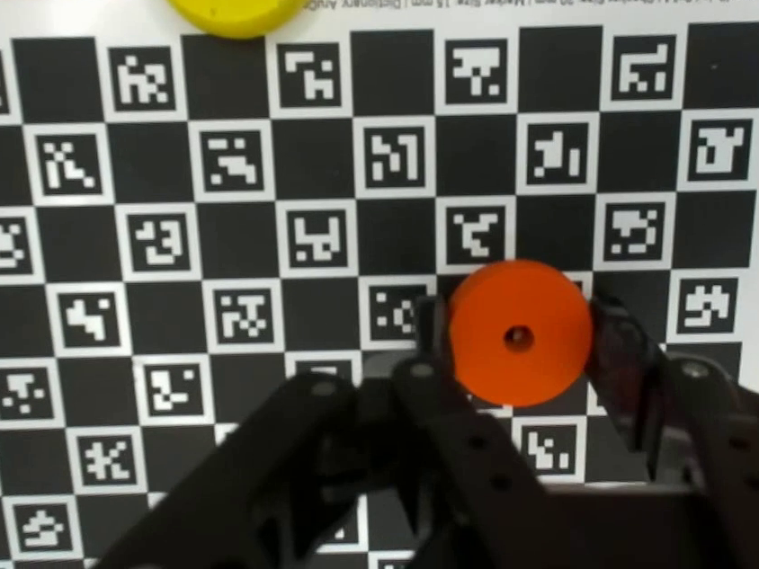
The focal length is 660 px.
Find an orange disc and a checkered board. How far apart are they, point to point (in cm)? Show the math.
Orange disc: pixel (519, 309), depth ≈ 15.9 cm
Checkered board: pixel (151, 210), depth ≈ 16.4 cm
Difference across the image ≈ 9.4 cm
Depth difference = 16.4 − 15.9 = 0.5 cm
Total distance = √(difference across the image² + depth difference²) = √(9.4² + 0.5²) = 9.4 cm
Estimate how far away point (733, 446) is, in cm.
9.6
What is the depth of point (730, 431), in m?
0.10
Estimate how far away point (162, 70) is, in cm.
15.7
